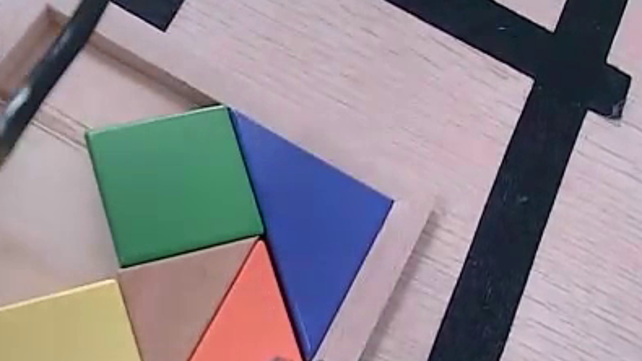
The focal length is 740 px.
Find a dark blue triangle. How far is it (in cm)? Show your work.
Location: (307, 223)
Edge pixels: (266, 237), (389, 197)
Apparent size = √((389 − 266)² + (237 − 197)²) = 129 px
Physical size ≈ 3.5 cm
Distance from the camera = focal length × physical size / apparent size = 740 × 3.5 / 129 = 20.1 cm
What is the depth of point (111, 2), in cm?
19.3
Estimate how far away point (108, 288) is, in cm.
17.1
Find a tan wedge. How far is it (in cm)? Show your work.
Location: (179, 314)
Edge pixels: (119, 275), (207, 325)
Apparent size = √((207 − 119)² + (325 − 275)²) = 101 px
Physical size ≈ 2.3 cm
Distance from the camera = focal length × physical size / apparent size = 740 × 2.3 / 101 = 16.9 cm
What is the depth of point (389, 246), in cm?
19.6
